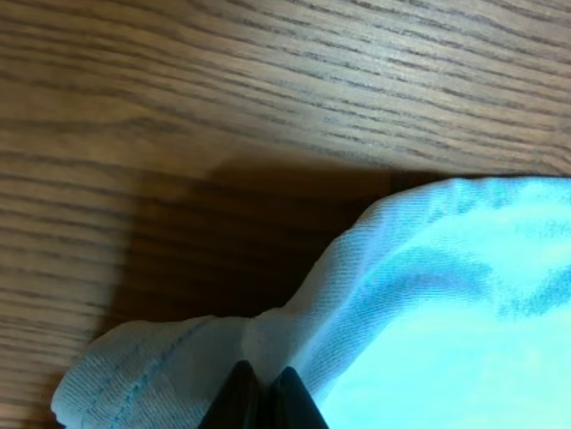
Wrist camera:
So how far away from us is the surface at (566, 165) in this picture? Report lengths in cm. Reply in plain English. The camera is 16 centimeters from the surface at (566, 165).
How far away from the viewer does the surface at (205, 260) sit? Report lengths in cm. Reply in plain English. About 16 centimeters.
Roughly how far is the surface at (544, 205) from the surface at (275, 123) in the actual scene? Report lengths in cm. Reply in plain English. Approximately 10 centimeters.
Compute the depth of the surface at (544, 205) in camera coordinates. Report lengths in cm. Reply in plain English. The depth is 16 centimeters.
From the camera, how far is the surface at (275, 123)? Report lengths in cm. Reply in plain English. The depth is 15 centimeters.
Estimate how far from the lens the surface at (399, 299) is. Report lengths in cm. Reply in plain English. 16 centimeters.
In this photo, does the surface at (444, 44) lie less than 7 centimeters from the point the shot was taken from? No.
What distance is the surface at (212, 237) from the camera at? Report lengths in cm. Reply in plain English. 16 centimeters from the camera.
